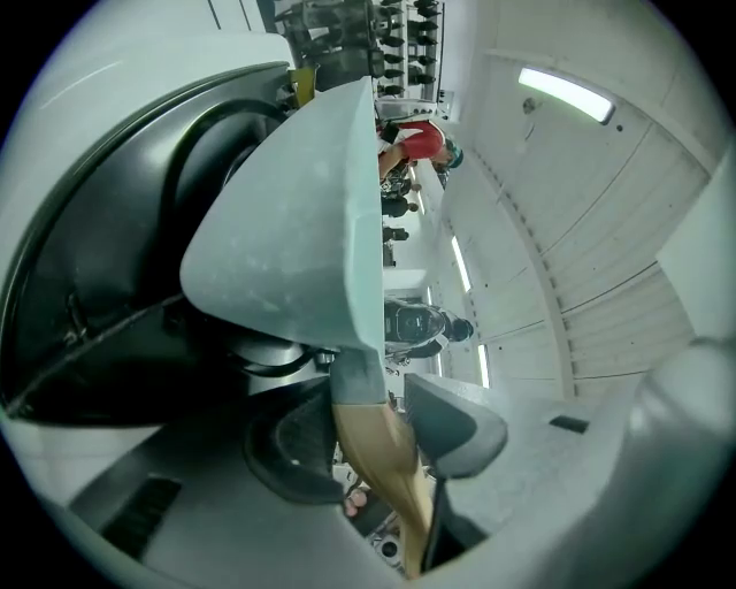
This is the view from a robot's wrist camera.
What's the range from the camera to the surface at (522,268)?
The surface at (522,268) sits 1.94 m from the camera.
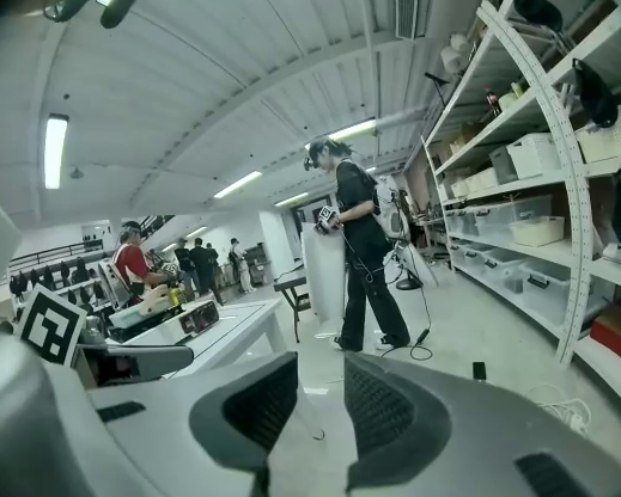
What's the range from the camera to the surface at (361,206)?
The surface at (361,206) sits 1.03 m from the camera.
